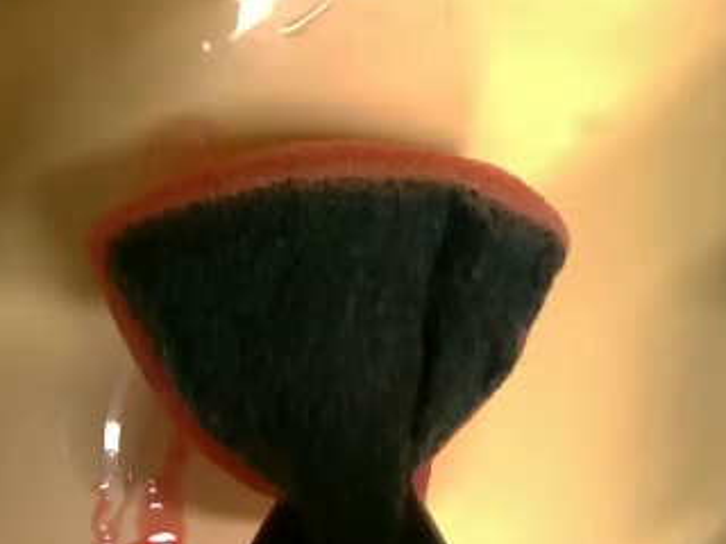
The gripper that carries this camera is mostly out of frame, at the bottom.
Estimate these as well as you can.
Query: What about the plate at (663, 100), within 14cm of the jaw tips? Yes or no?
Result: yes
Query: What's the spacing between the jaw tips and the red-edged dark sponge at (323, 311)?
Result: roughly 32mm
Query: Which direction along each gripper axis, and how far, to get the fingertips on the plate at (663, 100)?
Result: right: 51mm, up: 43mm and forward: 45mm
